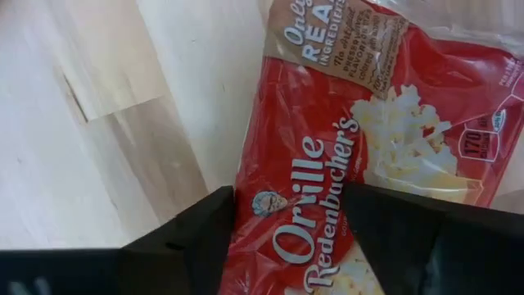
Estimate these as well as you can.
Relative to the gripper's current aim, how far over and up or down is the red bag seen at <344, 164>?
Right: 0.8 inches; up: 0.6 inches.
